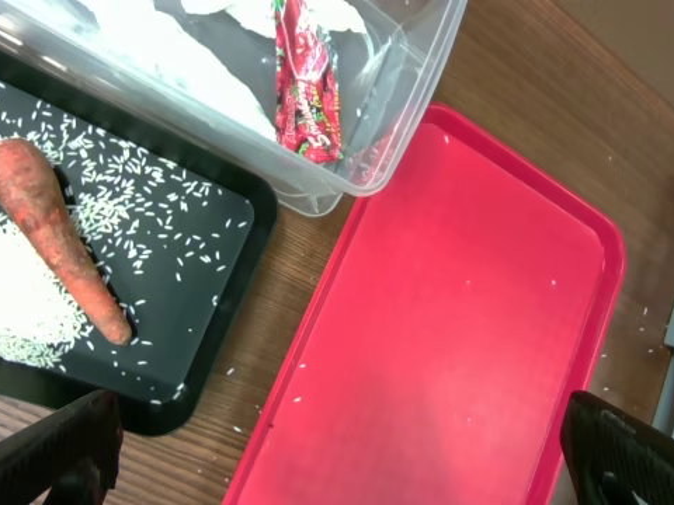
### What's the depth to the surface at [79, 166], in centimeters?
31.5 cm

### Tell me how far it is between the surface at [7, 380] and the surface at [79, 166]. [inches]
5.8 in

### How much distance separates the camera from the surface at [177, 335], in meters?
0.334 m

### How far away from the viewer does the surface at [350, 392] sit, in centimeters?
37.9 cm

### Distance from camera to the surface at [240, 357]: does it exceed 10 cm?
yes

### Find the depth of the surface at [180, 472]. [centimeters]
33.4 cm

